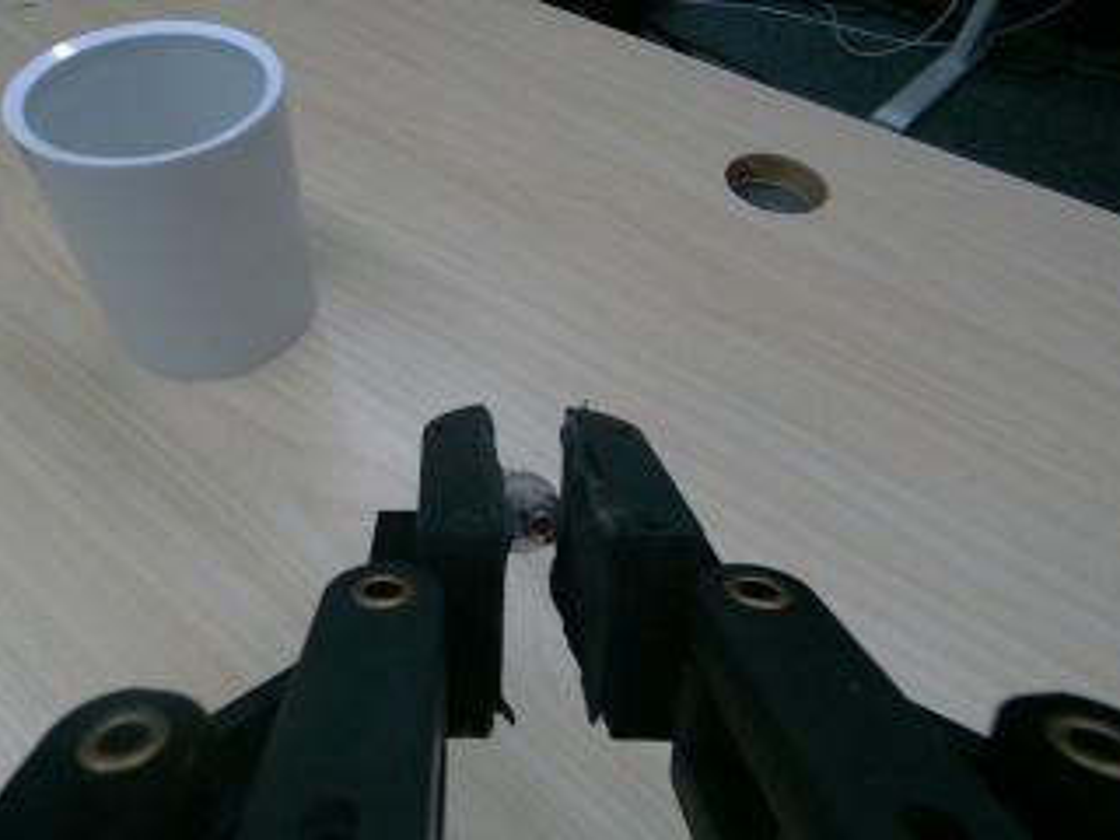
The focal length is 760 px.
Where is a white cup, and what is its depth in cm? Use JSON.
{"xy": [141, 110], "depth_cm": 27.7}
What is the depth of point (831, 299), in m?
0.324
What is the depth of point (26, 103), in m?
0.233
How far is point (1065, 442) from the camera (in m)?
0.281
